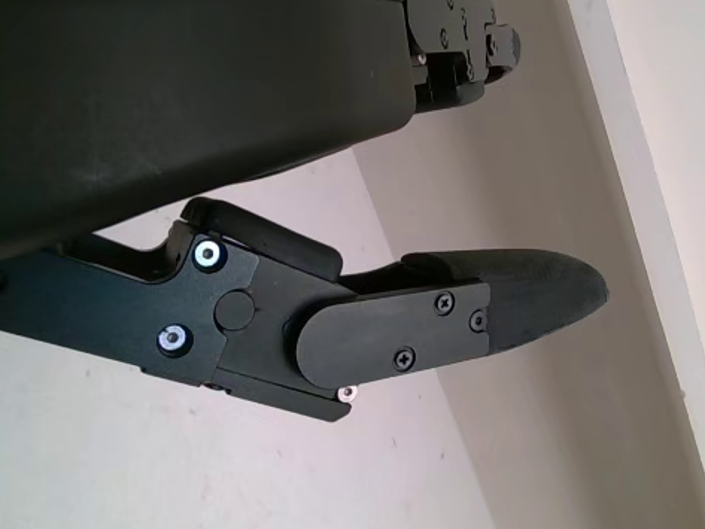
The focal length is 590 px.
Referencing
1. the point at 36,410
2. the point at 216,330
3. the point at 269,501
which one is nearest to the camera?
the point at 216,330

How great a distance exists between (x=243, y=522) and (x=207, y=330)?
16.2 cm

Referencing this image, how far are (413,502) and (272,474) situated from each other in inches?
4.25

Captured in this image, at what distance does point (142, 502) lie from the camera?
7.28 inches

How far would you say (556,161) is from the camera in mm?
316

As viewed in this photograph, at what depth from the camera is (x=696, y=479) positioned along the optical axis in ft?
1.106

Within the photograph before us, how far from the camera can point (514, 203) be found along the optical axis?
0.338 m

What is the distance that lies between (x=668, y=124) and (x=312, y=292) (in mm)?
273

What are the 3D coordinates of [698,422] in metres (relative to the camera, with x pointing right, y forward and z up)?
(0.192, 0.319, -0.088)

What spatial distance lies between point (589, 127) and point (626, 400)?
0.164m

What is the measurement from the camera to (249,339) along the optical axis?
8.1 cm

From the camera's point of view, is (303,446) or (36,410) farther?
(303,446)

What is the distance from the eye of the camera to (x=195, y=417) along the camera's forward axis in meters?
0.210

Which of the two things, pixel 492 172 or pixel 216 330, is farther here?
pixel 492 172

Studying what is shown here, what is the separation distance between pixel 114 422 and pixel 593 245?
0.846 feet

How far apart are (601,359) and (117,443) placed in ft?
0.899

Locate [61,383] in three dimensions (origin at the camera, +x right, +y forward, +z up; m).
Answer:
(-0.086, 0.174, -0.035)

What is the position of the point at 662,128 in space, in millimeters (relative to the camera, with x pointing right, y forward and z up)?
(157, 289, 69)

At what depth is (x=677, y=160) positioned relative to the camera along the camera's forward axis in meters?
0.293

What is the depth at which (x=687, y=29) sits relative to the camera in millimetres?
280

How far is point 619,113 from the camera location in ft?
0.914

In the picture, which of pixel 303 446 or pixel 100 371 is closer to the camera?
pixel 100 371

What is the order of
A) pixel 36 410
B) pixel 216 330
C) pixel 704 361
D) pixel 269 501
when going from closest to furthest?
1. pixel 216 330
2. pixel 36 410
3. pixel 269 501
4. pixel 704 361
